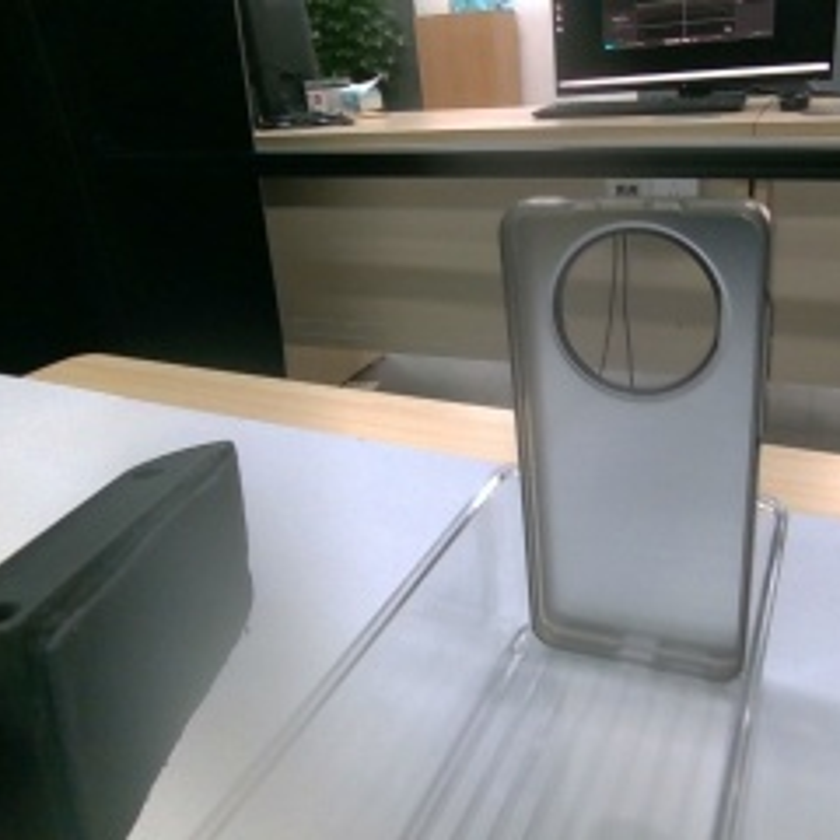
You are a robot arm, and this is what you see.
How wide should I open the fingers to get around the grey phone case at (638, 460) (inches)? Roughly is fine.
3 inches
